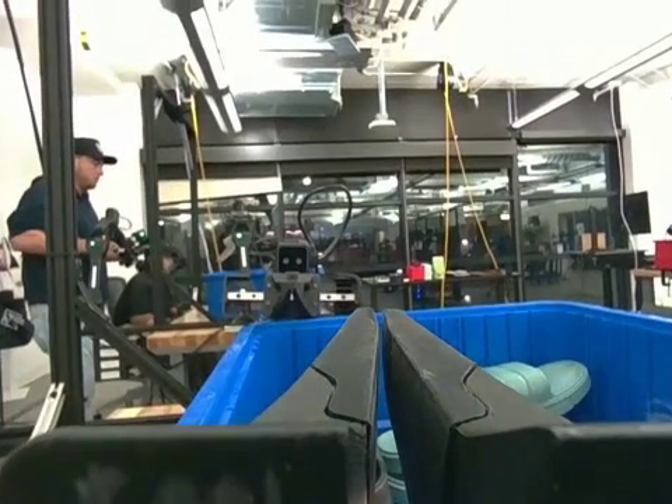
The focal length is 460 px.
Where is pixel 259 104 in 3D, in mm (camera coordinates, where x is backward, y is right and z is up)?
(-4819, -800, 1556)

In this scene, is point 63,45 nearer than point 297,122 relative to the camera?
Yes

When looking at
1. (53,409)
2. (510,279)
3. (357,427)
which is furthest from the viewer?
(510,279)

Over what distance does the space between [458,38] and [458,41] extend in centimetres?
6.4

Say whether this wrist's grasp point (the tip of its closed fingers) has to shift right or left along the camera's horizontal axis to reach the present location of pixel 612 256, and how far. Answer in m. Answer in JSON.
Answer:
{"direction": "right", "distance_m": 2.335}

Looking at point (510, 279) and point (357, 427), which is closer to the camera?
point (357, 427)

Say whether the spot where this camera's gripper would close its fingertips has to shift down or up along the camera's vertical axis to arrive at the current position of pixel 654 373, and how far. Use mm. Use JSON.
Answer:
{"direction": "down", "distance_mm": 104}

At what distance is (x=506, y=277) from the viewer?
474.6cm

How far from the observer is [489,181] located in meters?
5.22

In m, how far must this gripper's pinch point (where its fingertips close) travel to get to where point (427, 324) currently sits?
0.51

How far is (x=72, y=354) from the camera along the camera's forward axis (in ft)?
2.38

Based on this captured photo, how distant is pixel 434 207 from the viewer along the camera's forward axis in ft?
16.96

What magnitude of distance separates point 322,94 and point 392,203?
1420mm

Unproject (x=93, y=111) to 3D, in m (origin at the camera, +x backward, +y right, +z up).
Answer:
(-3.760, -1.990, 1.154)

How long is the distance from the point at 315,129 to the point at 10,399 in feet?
12.49

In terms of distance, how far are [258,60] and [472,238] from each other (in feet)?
9.62

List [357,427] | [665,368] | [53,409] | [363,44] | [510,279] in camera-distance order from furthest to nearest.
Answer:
[510,279] → [363,44] → [53,409] → [665,368] → [357,427]

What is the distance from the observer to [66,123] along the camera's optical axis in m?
0.73

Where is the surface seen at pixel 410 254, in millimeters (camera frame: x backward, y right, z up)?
(-5020, 827, -22)

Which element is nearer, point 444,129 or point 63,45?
point 63,45

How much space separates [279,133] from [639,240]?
3778 mm

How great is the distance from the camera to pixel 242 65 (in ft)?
12.78

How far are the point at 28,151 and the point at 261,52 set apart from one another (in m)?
1.94

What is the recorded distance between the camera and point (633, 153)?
513.2 cm

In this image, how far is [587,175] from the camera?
5.25 m

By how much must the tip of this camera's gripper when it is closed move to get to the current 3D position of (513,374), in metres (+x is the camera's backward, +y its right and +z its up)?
(-0.412, 0.191, -0.123)

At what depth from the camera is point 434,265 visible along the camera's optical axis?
439.1cm
